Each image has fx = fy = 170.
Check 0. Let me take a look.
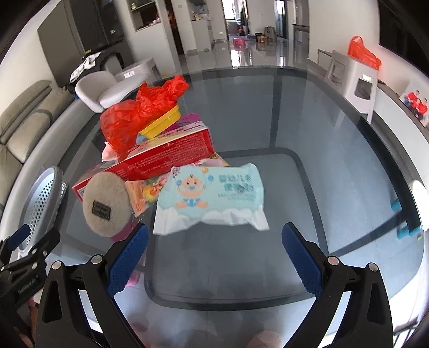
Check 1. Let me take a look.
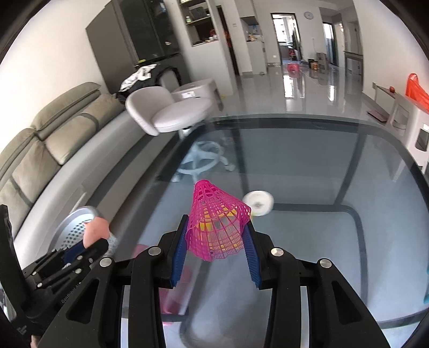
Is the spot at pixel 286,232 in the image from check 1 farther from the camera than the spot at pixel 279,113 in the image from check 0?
no

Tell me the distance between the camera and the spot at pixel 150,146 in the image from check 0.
18.3 cm

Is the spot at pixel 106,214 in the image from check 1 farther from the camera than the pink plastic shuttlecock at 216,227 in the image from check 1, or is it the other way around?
the spot at pixel 106,214 in the image from check 1

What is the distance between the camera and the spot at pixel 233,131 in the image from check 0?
28.0 cm

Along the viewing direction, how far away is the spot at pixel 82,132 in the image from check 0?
70.7 cm

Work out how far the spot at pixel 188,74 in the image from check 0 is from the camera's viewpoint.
48.0 cm

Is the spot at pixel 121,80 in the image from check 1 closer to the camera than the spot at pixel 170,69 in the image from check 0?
yes

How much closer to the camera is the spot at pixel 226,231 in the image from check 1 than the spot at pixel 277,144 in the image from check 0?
13.2 cm

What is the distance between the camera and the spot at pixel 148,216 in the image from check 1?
28.7 cm

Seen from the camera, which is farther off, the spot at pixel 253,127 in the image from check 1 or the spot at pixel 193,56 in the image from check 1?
the spot at pixel 193,56 in the image from check 1

